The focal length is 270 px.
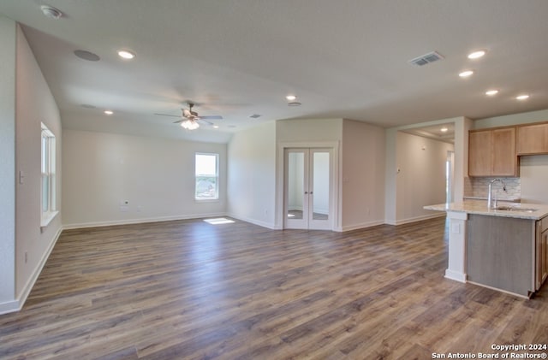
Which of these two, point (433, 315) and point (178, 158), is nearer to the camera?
point (433, 315)

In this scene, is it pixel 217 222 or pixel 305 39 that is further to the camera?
pixel 217 222

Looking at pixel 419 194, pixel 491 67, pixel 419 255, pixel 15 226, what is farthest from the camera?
pixel 419 194

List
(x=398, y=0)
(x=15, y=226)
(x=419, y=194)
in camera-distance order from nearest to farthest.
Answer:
(x=398, y=0) < (x=15, y=226) < (x=419, y=194)

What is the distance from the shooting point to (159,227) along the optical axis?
6.89 meters

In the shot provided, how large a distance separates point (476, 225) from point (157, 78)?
4.64 meters

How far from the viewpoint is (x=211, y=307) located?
273 cm

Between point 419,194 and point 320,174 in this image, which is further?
point 419,194

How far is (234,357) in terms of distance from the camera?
6.50ft

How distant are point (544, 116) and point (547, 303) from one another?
425cm

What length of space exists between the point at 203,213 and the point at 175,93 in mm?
4798

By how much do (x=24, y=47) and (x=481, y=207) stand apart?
5716 mm

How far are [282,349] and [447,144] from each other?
31.1 feet

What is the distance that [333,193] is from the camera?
253 inches

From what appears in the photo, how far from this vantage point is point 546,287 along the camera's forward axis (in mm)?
3254

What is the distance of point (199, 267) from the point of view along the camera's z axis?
12.9ft

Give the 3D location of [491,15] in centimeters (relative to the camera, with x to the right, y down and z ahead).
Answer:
(182, -138, 227)

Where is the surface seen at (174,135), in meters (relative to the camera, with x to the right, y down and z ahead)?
(-2.87, -1.28, 7.78)

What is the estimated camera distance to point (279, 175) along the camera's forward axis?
21.7 feet

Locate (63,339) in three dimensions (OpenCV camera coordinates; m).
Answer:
(-1.69, 1.29, 2.18)

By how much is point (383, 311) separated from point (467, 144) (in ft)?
16.7

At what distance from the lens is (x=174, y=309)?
267 cm

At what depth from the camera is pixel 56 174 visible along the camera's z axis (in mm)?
5402
